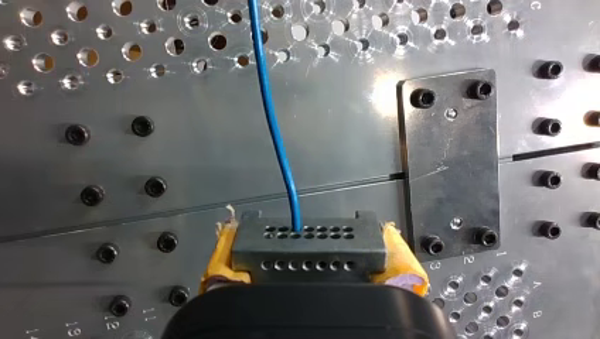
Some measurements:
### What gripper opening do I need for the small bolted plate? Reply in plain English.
Approximately 2 inches.

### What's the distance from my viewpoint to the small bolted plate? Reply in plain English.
Depth: 9 inches.

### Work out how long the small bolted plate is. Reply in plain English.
Somewhere around 4 inches.

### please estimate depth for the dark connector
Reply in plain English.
That's 4 inches.

